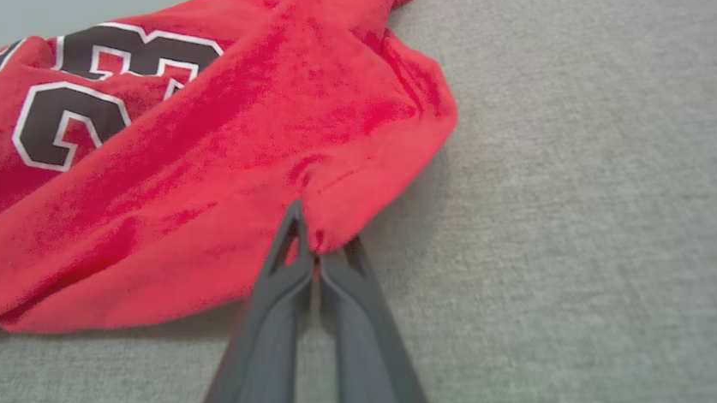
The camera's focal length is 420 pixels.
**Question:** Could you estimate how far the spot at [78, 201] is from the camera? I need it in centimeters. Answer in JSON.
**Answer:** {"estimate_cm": 14.3}

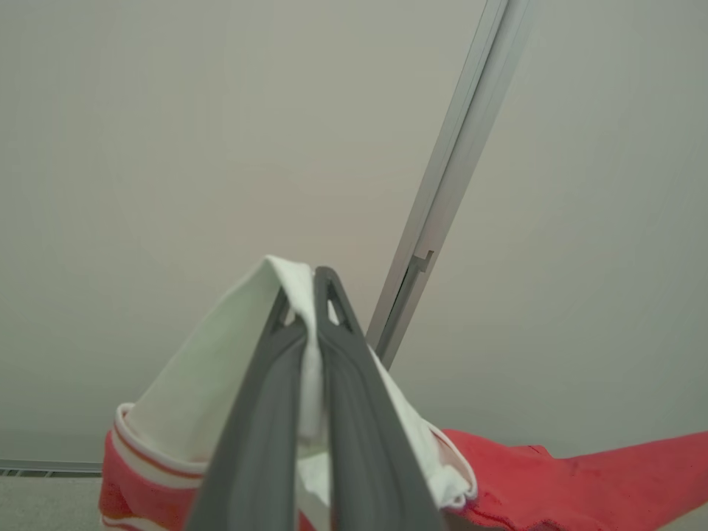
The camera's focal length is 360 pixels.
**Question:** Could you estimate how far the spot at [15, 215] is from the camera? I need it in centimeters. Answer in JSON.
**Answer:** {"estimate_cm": 34.8}

